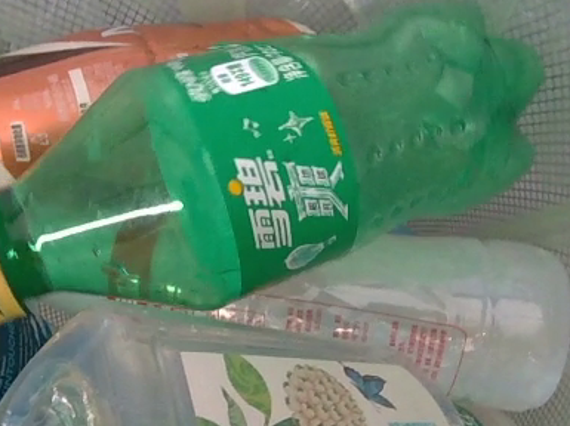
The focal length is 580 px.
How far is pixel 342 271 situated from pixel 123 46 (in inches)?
3.60

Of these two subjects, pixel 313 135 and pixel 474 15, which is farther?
pixel 474 15

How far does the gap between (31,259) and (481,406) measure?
0.448 feet

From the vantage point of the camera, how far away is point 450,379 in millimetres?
168

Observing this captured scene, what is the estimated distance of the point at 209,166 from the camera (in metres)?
0.117

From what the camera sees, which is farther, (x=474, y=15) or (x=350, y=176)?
(x=474, y=15)

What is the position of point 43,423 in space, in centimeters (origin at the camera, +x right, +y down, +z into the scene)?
(-4.1, 3.6, 9.8)

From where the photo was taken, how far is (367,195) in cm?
13.6

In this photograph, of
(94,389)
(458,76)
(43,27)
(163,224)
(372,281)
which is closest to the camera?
(94,389)

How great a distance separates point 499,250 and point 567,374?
0.142 feet

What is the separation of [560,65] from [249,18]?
107 mm

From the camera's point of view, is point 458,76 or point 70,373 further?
point 458,76

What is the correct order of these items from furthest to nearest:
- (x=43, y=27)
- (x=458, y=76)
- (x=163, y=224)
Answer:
(x=43, y=27)
(x=458, y=76)
(x=163, y=224)

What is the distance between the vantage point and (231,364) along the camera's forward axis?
0.106 m

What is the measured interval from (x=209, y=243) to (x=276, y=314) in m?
0.046

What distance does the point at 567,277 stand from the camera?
6.83 inches

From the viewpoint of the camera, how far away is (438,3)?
178 millimetres

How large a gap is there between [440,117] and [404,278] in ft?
0.167

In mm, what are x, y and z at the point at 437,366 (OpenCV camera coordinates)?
(45, 46, 167)

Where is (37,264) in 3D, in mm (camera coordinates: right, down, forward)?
(-49, 10, 119)

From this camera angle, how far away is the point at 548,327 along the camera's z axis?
0.167 metres

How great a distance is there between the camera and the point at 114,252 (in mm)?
120

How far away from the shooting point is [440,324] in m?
0.168
